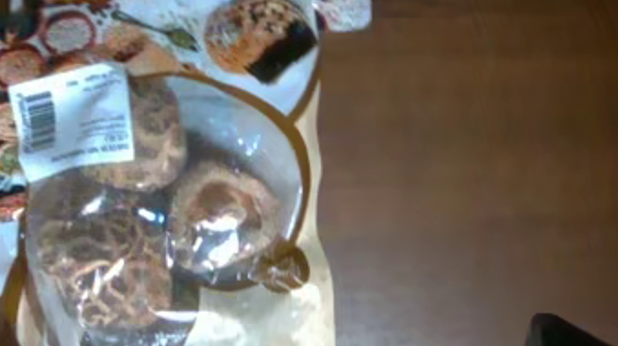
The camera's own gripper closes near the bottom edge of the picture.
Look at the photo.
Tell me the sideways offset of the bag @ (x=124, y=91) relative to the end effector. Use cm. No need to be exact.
left: 4cm
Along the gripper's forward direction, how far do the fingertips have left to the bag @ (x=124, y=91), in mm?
about 143mm
